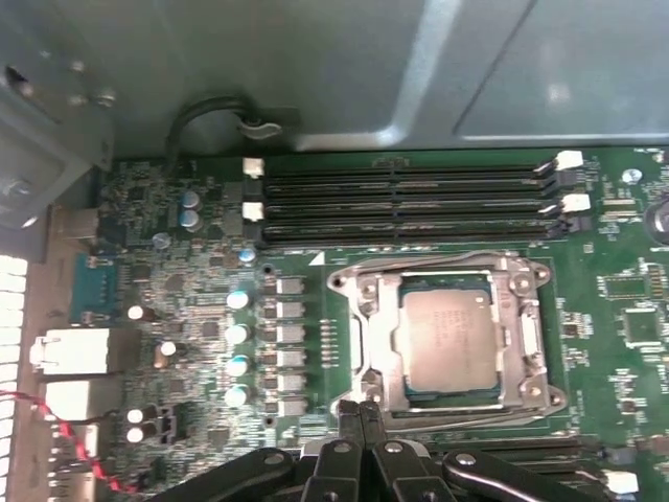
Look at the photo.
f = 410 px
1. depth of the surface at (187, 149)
Roughly 19.6 centimetres
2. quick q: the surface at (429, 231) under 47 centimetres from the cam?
Yes
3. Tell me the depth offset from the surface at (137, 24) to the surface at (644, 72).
Roughly 2.9 centimetres
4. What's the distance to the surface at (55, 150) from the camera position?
Roughly 13.2 centimetres
